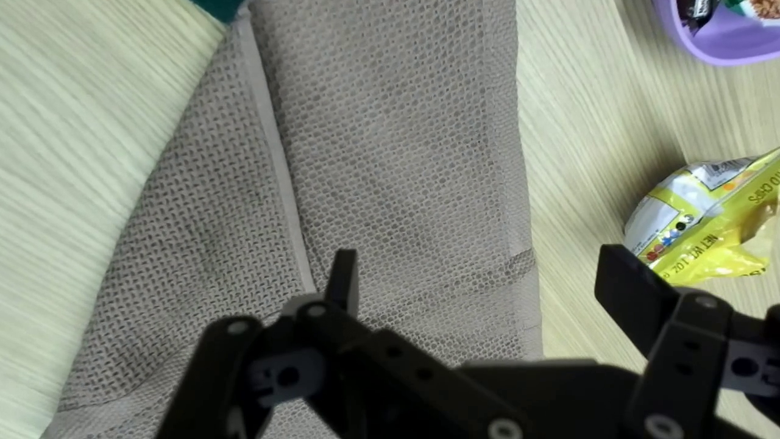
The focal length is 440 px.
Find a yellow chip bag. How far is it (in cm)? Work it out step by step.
Position in the image: (699, 226)
Opposite edges: (696, 163), (714, 276)
Apparent span = sqrt((714 - 696)**2 + (276 - 163)**2) = 114 px
Physical span ~ 7.6 cm
Depth = focal length * physical span / apparent span = 440 * 7.6 / 114 = 29.3 cm
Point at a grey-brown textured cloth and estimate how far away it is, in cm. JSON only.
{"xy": [369, 165], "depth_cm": 26.9}
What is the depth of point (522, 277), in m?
0.331
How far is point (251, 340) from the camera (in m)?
0.102
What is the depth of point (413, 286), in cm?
31.7
